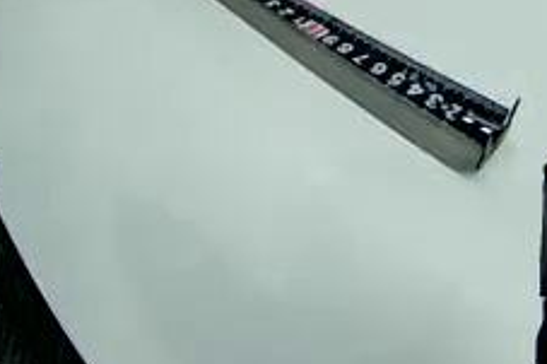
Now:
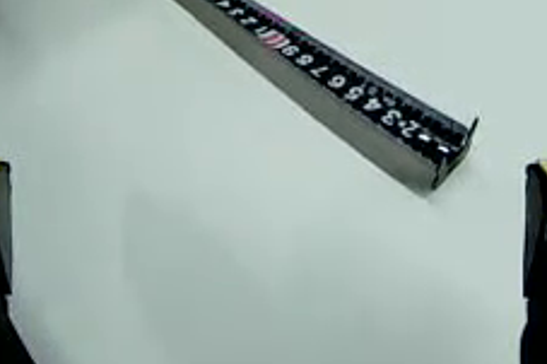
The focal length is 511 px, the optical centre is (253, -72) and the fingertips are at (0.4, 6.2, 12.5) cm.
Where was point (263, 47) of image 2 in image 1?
[303, 37]
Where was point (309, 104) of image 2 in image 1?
[351, 91]
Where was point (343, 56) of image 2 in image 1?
[382, 44]
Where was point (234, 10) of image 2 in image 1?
[271, 2]
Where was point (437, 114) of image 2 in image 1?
[478, 96]
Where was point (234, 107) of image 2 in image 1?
[274, 98]
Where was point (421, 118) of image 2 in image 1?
[463, 101]
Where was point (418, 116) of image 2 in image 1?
[459, 100]
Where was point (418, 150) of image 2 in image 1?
[462, 132]
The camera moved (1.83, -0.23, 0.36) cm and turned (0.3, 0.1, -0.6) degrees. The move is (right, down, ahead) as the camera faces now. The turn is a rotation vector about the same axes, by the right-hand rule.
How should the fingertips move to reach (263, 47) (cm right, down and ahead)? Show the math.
In image 1: (303, 37)
Lens distortion: small
With the camera's turn undone = (303, 37) rotated by (-0.3, -0.1, 0.6) degrees = (301, 40)
Shift in x = 301 - 263 = 38 px
Pixels from centre = 301 - 253 = 48 px
Depth = (focal length * move right - pixels from centre * move ahead) / shift = (511 * 1.83 - 48 * 0.36) / 38 = (935.13 - 17.28) / 38 = 917.85 / 38 = 24.2 cm
Right of the camera = (x - centre x) * depth / focal length = (263 - 253) * 24.2 / 511 = 0.5 cm
Down from the camera = (y - centre y) * depth / focal length = (47 - (-72)) * 24.2 / 511 = 5.6 cm
From the fingertips = (right, down, depth) - fingertips = (0.5, 5.6, 24.2) - (0.4, 6.2, 12.5) = (0.1, -0.6, 11.7) cm
Would the fingertips close on that exact spot? no
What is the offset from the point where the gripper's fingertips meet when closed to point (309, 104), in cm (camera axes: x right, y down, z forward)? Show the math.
In image 1: (351, 91)
Lens distortion: small
With the camera's turn undone = (351, 91) rotated by (-0.3, -0.1, 0.6) degrees = (349, 95)
Shift in x = 349 - 309 = 40 px
Pixels from centre = 349 - 253 = 96 px
Depth = (focal length * move right - pixels from centre * move ahead) / shift = (511 * 1.83 - 96 * 0.36) / 40 = (935.13 - 34.56) / 40 = 900.57 / 40 = 22.5 cm
Right of the camera ~ 2.6 cm
Down from the camera ~ 8.1 cm
From the fingertips = (right, down, depth) - fingertips = (2.6, 8.1, 22.5) - (0.4, 6.2, 12.5) = (2.2, 1.9, 10.0) cm
Would the fingertips close on that exact spot? no
